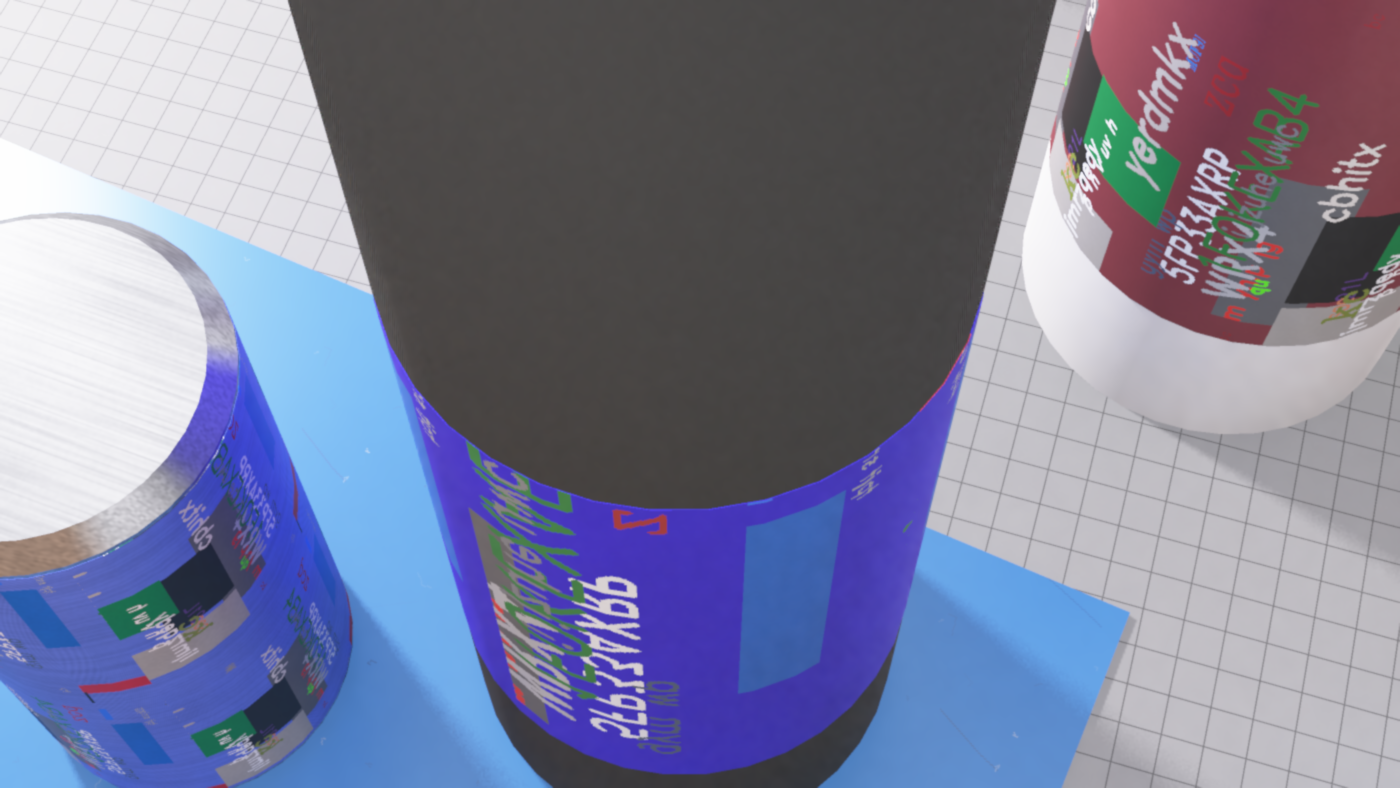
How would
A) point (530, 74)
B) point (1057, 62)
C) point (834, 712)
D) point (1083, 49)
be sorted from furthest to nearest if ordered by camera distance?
point (1057, 62)
point (1083, 49)
point (834, 712)
point (530, 74)

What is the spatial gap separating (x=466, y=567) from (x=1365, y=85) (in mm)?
171

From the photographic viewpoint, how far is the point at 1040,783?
0.392 metres

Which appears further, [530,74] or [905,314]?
[905,314]

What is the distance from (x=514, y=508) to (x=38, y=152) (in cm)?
25.7

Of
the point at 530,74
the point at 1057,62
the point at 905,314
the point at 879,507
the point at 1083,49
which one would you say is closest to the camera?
the point at 530,74

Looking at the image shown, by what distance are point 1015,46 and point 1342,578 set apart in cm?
25.7

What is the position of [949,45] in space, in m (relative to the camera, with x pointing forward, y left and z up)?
(0.185, -0.024, 0.034)

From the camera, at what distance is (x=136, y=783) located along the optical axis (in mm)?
379

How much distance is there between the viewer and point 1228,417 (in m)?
0.425

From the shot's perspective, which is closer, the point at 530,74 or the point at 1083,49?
the point at 530,74

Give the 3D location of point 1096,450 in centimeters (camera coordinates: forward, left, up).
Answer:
(43.0, -9.0, -1.3)

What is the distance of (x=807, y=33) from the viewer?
17.7 cm

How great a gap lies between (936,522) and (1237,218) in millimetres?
99

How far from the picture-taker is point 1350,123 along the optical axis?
33.0cm

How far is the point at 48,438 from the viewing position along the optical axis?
0.960 ft

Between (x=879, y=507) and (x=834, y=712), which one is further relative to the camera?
(x=834, y=712)

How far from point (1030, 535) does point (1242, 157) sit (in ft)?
0.351

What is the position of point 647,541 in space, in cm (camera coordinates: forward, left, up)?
(25.9, 0.7, -2.0)

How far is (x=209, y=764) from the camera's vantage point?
0.372 meters

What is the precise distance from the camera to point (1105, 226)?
393 millimetres

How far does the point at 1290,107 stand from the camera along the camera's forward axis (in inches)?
13.03

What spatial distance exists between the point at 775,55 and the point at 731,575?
0.110 m
